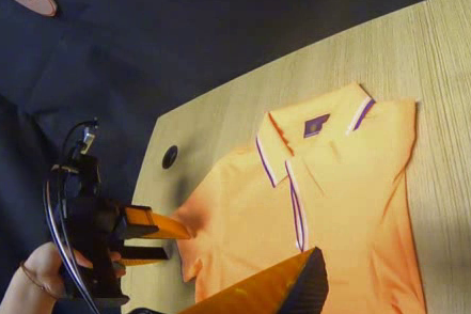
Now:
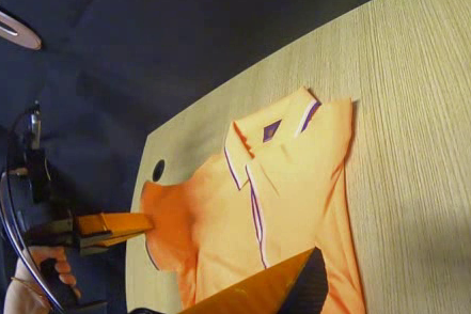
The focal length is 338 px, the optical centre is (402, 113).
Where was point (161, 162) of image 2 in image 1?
[174, 148]
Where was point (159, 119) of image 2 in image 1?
[174, 101]
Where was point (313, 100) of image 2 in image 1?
[367, 98]
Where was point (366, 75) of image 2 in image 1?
[427, 76]
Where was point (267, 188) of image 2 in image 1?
[310, 187]
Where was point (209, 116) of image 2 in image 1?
[235, 104]
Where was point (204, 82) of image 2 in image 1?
[232, 68]
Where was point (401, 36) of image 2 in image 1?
[464, 40]
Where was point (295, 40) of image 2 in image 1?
[340, 32]
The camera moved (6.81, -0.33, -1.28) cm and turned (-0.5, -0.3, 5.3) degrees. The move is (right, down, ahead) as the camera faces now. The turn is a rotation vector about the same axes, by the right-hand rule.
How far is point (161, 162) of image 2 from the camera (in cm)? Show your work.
Match in image 1: (174, 148)
Lens distortion: too large to triangulate
Depth ≈ 57.9 cm
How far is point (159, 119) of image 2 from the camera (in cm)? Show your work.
Match in image 1: (174, 101)
Lens distortion: too large to triangulate
Depth ≈ 66.2 cm
